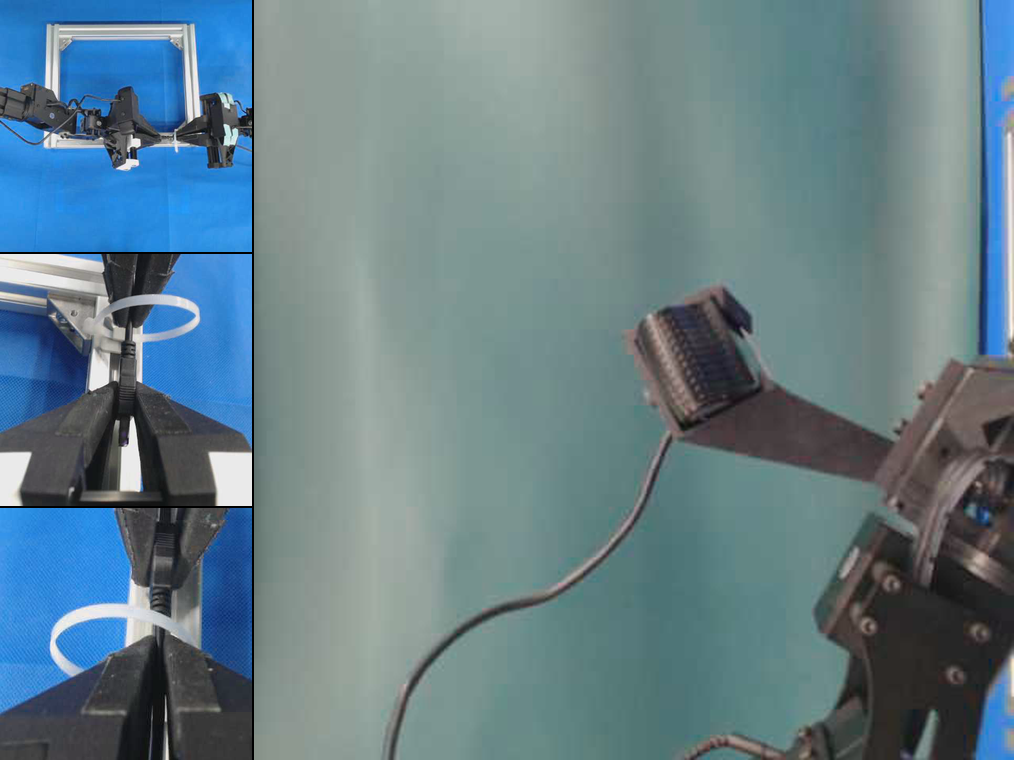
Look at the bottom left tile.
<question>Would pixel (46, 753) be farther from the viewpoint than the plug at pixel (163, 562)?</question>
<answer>No.</answer>
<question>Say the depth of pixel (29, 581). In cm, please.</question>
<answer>24.3</answer>
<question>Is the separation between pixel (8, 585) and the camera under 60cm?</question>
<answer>Yes.</answer>
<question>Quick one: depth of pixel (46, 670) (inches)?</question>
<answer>8.9</answer>
